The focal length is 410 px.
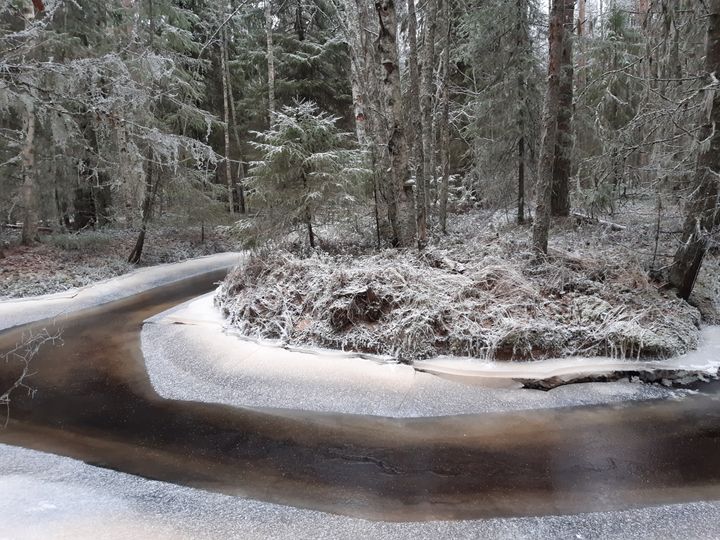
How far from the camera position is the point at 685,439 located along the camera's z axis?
154 inches

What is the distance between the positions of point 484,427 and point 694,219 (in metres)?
4.68

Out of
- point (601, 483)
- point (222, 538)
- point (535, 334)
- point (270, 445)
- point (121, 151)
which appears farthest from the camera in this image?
point (121, 151)

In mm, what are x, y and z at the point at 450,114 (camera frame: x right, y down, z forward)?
(3424, -5884, 15438)

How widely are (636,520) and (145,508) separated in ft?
12.0

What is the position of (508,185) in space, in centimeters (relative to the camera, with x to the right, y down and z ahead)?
(436, -248, 1198)

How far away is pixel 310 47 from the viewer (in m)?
17.0

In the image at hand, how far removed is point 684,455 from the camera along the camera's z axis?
371 cm

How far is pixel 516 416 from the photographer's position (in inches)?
173

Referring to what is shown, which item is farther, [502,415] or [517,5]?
[517,5]

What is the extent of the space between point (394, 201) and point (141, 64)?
23.9 ft

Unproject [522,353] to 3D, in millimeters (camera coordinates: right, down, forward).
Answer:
(2152, 1106, 5402)

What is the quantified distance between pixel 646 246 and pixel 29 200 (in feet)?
49.6

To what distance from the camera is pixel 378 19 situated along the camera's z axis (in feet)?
25.8

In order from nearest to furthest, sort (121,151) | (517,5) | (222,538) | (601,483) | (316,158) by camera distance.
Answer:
(222,538) < (601,483) < (316,158) < (517,5) < (121,151)

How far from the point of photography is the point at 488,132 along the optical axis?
12102mm

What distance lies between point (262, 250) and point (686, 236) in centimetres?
724

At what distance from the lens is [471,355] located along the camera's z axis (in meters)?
5.54

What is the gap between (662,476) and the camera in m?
3.45

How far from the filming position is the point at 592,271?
6.72 m

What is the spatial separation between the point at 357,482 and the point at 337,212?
6.07 metres

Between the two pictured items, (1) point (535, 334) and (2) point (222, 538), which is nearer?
(2) point (222, 538)
